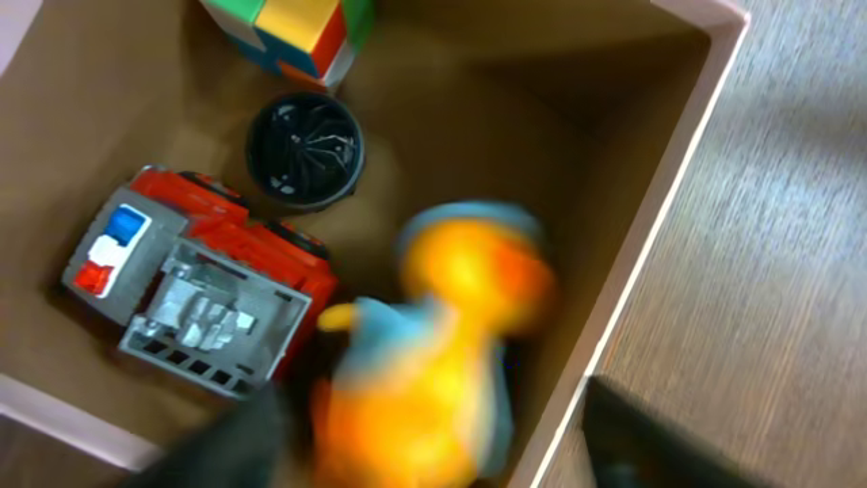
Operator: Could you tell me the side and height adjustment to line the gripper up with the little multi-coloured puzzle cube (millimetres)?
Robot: 50 mm left, 70 mm up.
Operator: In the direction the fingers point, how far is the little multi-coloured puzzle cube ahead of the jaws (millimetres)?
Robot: About 116 mm.
